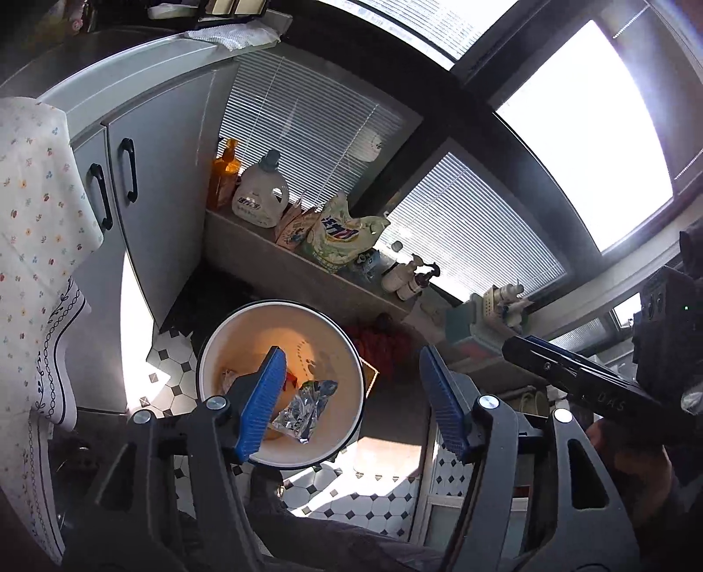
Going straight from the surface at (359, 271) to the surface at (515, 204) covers 55.6cm.
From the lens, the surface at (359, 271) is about 92.4cm away.
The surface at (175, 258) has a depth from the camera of 66.3cm.
